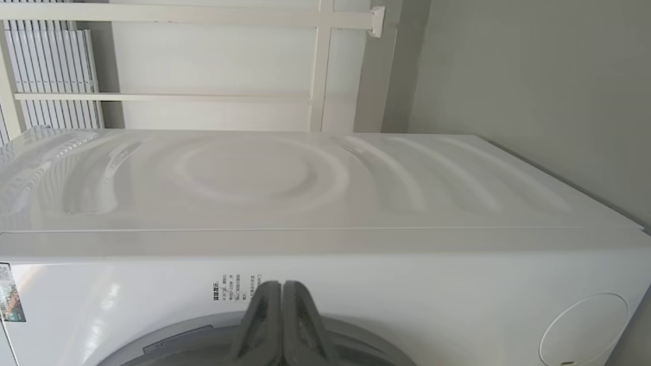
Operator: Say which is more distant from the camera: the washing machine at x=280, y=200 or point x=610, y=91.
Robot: Point x=610, y=91 is more distant.
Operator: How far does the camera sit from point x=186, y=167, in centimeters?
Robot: The depth is 53.5 centimeters.
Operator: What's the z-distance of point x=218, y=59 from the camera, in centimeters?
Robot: Estimated at 109.9 centimeters.
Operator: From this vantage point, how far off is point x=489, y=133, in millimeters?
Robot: Depth: 782 millimeters.
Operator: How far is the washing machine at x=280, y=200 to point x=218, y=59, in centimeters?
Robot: Estimated: 75.4 centimeters.
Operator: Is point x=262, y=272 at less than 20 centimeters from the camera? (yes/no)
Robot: no
